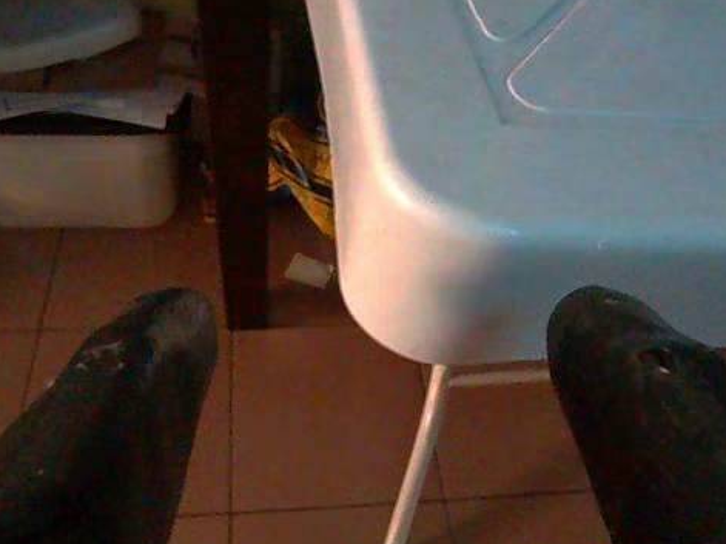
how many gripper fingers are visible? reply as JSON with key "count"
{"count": 2}
450 mm — is the thin white table leg seen at <410, 469> closer than that to the camera?
No
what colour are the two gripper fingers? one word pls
Black
Of the point at <26, 199> and the point at <110, 512>, which has the smaller depth?
The point at <110, 512>
Please tell me the depth of the point at <36, 177> as seen from the camera.
~866 mm
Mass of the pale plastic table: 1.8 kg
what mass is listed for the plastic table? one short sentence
The plastic table's mass is listed as 1.8 kg.
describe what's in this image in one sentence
Two dark gripper fingers reach in from the bottom towards a pale plastic tabletop on a thin metal leg, with a tiled floor, a dark wooden post and some stored items behind.
